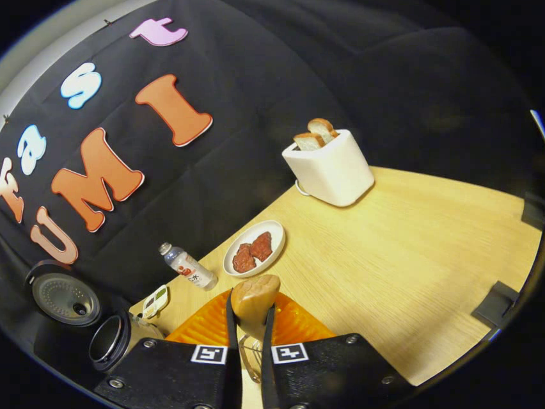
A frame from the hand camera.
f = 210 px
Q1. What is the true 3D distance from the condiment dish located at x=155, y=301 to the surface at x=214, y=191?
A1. 525 mm

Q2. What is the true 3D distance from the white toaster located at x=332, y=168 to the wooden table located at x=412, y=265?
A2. 265 mm

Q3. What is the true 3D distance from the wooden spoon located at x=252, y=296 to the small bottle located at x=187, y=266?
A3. 447 mm

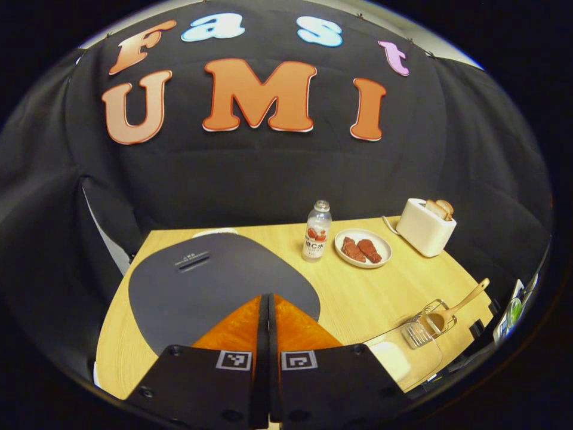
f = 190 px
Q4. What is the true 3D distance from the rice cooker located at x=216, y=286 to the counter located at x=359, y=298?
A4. 362 mm

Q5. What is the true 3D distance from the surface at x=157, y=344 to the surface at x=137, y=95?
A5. 756 mm

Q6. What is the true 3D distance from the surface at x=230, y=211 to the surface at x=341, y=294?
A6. 501 mm

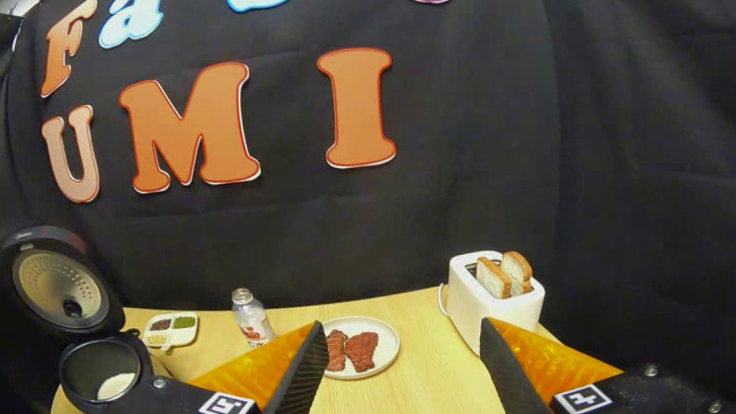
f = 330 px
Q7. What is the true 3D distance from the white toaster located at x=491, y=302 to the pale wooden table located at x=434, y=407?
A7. 222 mm

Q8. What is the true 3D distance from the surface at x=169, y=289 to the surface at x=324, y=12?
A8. 934 mm

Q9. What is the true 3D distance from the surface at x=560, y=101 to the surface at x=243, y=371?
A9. 958 mm

